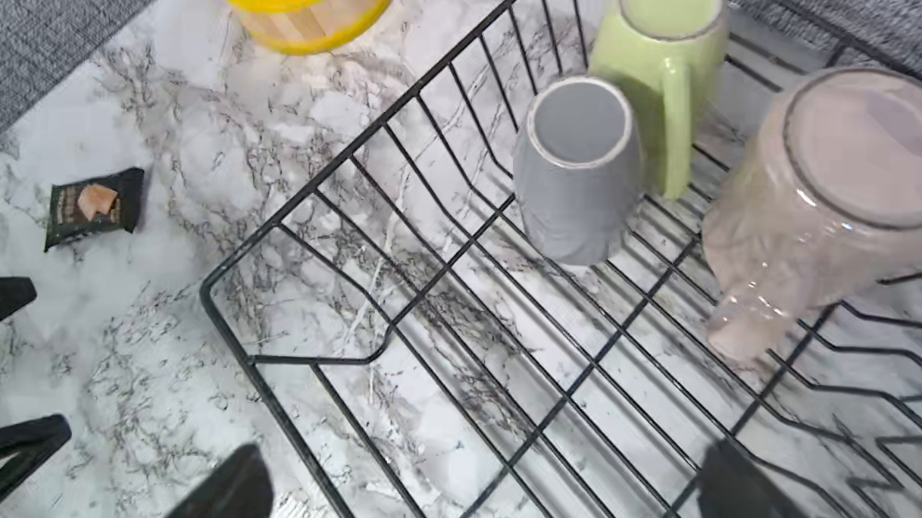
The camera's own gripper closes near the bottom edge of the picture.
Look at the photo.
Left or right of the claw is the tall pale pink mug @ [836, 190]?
Right.
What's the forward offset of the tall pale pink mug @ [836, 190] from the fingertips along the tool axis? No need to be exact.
About 13 centimeters.
